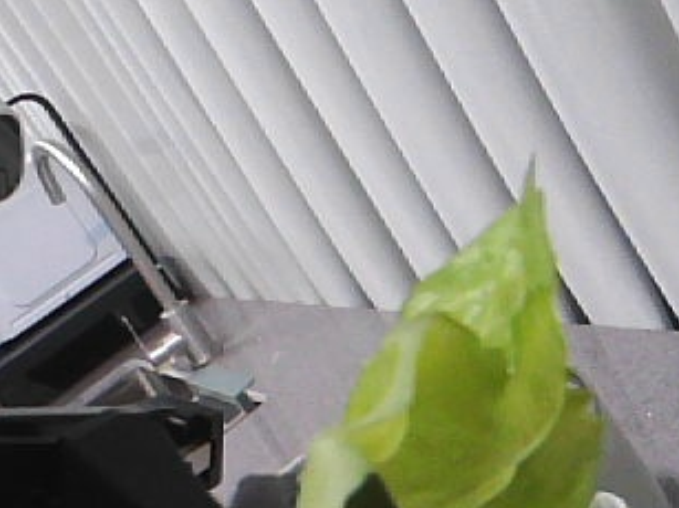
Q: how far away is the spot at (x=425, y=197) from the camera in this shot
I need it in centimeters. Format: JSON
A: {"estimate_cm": 109.8}
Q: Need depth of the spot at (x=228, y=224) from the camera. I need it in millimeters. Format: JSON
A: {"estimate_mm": 1483}
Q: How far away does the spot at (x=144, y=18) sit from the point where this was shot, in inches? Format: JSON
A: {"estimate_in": 49.0}
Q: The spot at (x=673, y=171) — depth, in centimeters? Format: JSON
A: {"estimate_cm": 80.0}
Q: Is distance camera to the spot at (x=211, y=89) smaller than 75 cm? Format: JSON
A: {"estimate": false}
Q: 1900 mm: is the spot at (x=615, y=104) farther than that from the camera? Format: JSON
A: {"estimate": false}
